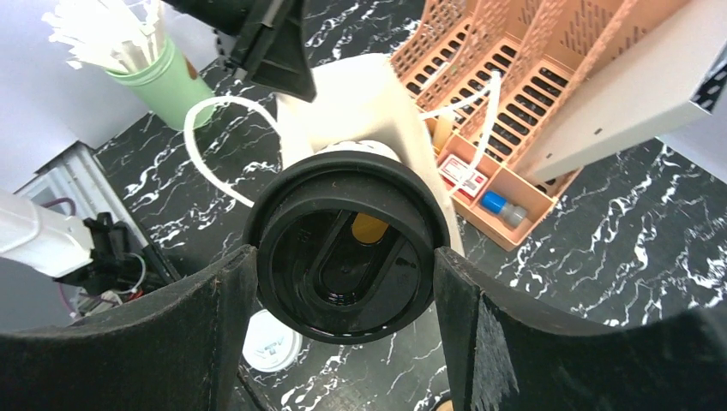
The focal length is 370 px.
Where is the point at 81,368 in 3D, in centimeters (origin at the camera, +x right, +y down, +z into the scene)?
(-4.1, 2.3, 5.3)

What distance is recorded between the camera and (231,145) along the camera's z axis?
0.67 metres

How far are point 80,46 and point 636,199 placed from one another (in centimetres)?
83.9

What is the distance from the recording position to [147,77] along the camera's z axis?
0.56 meters

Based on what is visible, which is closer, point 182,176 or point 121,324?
point 121,324

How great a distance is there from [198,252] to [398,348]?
35.5cm

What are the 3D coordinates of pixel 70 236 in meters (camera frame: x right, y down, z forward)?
(-0.353, 0.033, 0.442)

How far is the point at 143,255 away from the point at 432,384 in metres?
0.50

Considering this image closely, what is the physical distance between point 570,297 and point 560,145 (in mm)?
219

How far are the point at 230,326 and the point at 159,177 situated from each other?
0.65 metres

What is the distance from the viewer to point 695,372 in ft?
0.12

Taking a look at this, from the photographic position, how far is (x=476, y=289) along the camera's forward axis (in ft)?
0.32

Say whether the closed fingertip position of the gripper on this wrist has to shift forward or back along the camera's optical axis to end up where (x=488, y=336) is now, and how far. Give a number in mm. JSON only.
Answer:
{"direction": "back", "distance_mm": 64}

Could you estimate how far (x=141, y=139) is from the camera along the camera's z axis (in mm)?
699

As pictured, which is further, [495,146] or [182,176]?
[182,176]

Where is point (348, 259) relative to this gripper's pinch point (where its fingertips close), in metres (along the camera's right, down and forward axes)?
(0.001, 0.003, 0.002)

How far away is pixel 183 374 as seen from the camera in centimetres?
8.3

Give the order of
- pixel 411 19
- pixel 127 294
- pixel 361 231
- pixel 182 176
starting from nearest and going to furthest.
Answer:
pixel 361 231 < pixel 127 294 < pixel 182 176 < pixel 411 19

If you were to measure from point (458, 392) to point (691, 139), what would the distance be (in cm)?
66.6

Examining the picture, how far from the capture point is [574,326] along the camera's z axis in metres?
0.07

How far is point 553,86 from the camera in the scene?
0.63 metres

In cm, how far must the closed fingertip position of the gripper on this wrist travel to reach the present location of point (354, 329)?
3.3

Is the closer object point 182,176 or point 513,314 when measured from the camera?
point 513,314

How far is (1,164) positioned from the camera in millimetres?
643

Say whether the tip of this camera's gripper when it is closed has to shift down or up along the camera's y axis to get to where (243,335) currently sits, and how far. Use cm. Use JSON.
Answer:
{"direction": "down", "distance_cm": 2.6}

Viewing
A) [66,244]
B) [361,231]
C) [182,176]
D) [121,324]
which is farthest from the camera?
[182,176]

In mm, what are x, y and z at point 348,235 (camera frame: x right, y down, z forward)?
(-6, 11, 148)
